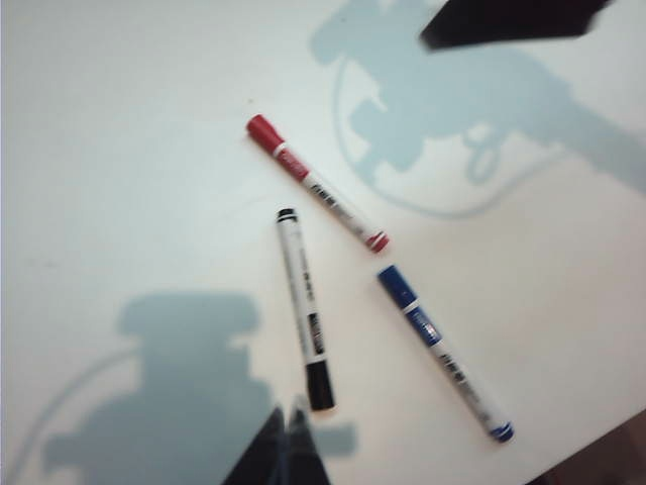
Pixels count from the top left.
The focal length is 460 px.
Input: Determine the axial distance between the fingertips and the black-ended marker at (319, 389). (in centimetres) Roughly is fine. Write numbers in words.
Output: Sixteen centimetres
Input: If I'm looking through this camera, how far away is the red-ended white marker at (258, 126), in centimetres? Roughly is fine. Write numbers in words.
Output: Thirty-six centimetres
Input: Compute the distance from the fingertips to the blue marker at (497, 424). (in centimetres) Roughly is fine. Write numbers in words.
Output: Twenty-seven centimetres
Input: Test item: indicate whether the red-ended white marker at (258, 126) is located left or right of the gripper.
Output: Left
